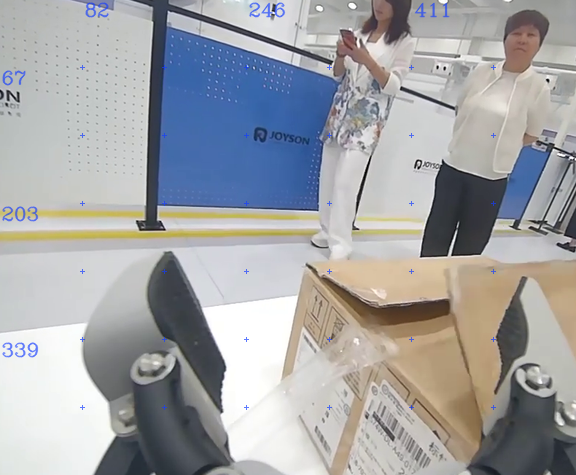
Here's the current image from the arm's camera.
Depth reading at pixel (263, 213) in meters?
roughly 2.50 m

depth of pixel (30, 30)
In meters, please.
roughly 1.65 m

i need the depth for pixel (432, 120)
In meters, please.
roughly 2.76 m

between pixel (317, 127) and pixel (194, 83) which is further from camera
pixel (317, 127)

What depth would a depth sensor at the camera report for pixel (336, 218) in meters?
roughly 2.12 m

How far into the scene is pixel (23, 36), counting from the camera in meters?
roughly 1.64 m

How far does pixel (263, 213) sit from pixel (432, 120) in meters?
roughly 1.57 m

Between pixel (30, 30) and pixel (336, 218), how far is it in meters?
roughly 1.65 m

